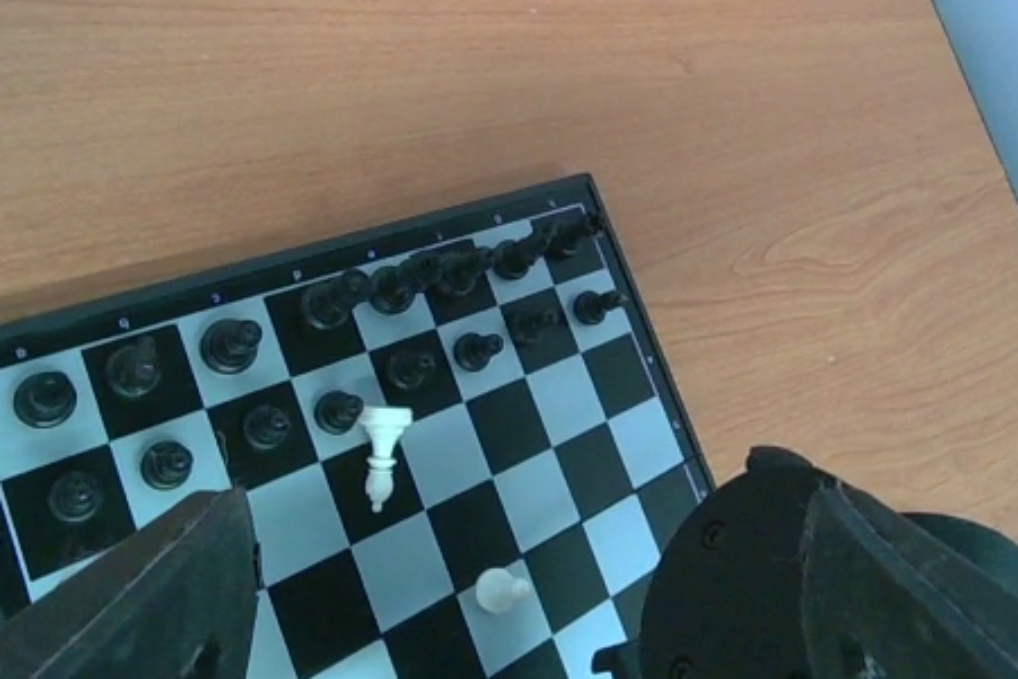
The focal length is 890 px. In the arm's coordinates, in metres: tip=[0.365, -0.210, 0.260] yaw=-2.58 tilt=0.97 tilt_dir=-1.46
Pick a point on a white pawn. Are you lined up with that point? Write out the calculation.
White pawn: at (499, 587)
Where the gripper would land if it went straight down: (131, 578)
Error right in the picture ≈ 0.128 m
Error up in the picture ≈ -0.001 m
Picture right, in the arm's axes = (cos(yaw), sin(yaw)) = (cos(-2.58), sin(-2.58)) = (-0.846, -0.533)
Picture up, in the arm's axes = (-sin(yaw), cos(yaw)) = (0.533, -0.846)
Move = error right × picture right + error up × picture up = 0.128 × (-0.846, -0.533) + (-0.001) × (0.533, -0.846) = (-0.109, -0.067) m
Target = tip + move = (0.365, -0.210) + (-0.109, -0.067) = (0.256, -0.277) m
Length of the move = √((-0.109)² + (-0.067)²) = 0.128 m
Lined up (within 0.02 m)? 0.128 ≥ 0.02, so no
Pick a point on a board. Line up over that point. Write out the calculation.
Board: at (549, 463)
Where the gripper would land if it went straight down: (131, 578)
Error right in the picture ≈ 0.152 m
Error up in the picture ≈ 0.047 m
Picture right, in the arm's axes = (cos(yaw), sin(yaw)) = (cos(-2.58), sin(-2.58)) = (-0.846, -0.533)
Picture up, in the arm's axes = (-sin(yaw), cos(yaw)) = (0.533, -0.846)
Move = error right × picture right + error up × picture up = 0.152 × (-0.846, -0.533) + 0.047 × (0.533, -0.846) = (-0.104, -0.121) m
Target = tip + move = (0.365, -0.210) + (-0.104, -0.121) = (0.261, -0.331) m
Length of the move = √((-0.104)² + (-0.121)²) = 0.160 m
Lined up to begin with (within 0.02 m)? 0.160 ≥ 0.02, so no
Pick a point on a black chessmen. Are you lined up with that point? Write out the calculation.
Black chessmen: at (44, 400)
Where the gripper would land if it went straight down: (131, 578)
Error right in the picture ≈ -0.038 m
Error up in the picture ≈ 0.051 m
Picture right, in the arm's axes = (cos(yaw), sin(yaw)) = (cos(-2.58), sin(-2.58)) = (-0.846, -0.533)
Picture up, in the arm's axes = (-sin(yaw), cos(yaw)) = (0.533, -0.846)
Move = error right × picture right + error up × picture up = -0.038 × (-0.846, -0.533) + 0.051 × (0.533, -0.846) = (0.059, -0.023) m
Target = tip + move = (0.365, -0.210) + (0.059, -0.023) = (0.424, -0.233) m
Length of the move = √(0.059² + (-0.023)²) = 0.063 m
Lined up (within 0.02 m)? 0.063 ≥ 0.02, so no
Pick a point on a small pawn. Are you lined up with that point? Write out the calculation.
Small pawn: at (590, 310)
Where the gripper would land if it went straight down: (131, 578)
Error right in the picture ≈ 0.169 m
Error up in the picture ≈ 0.115 m
Picture right, in the arm's axes = (cos(yaw), sin(yaw)) = (cos(-2.58), sin(-2.58)) = (-0.846, -0.533)
Picture up, in the arm's axes = (-sin(yaw), cos(yaw)) = (0.533, -0.846)
Move = error right × picture right + error up × picture up = 0.169 × (-0.846, -0.533) + 0.115 × (0.533, -0.846) = (-0.082, -0.187) m
Target = tip + move = (0.365, -0.210) + (-0.082, -0.187) = (0.283, -0.397) m
Length of the move = √((-0.082)² + (-0.187)²) = 0.204 m
Lined up (within 0.02 m)? 0.204 ≥ 0.02, so no
